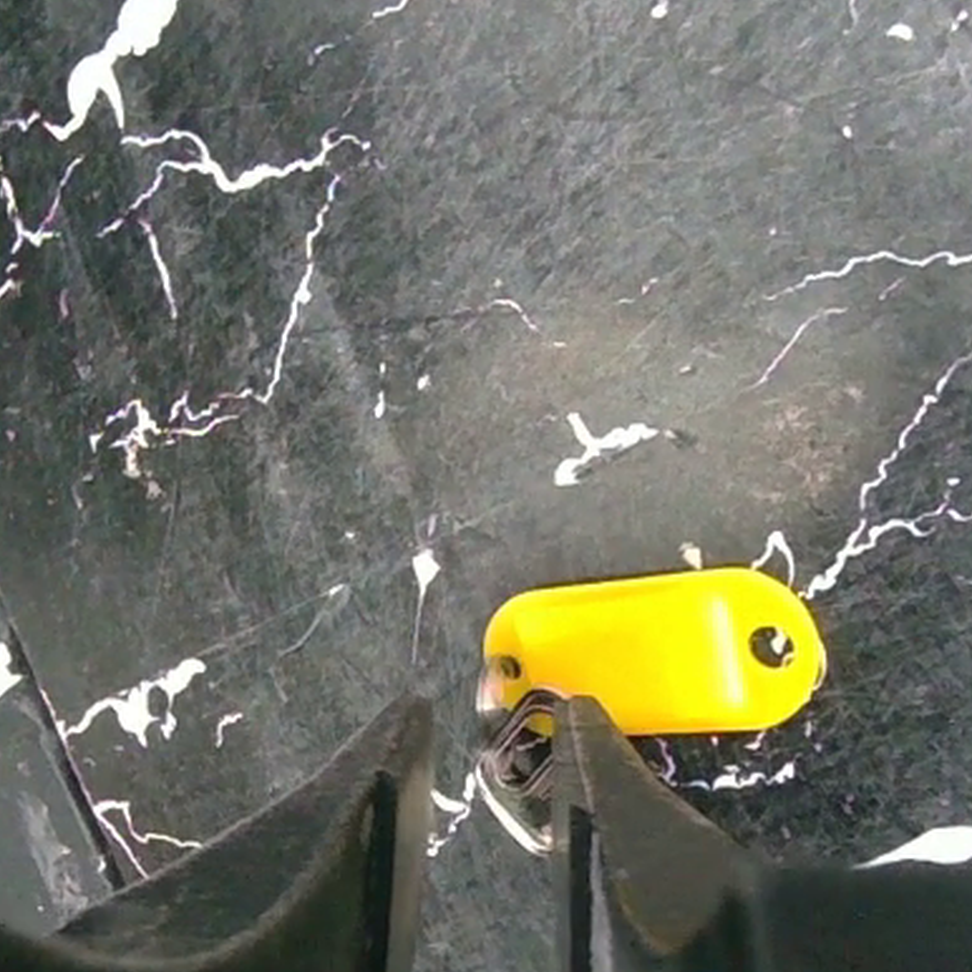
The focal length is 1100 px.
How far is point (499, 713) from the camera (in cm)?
16.4
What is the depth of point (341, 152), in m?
0.16
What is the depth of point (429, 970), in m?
0.18
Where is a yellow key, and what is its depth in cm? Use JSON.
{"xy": [686, 645], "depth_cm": 14.2}
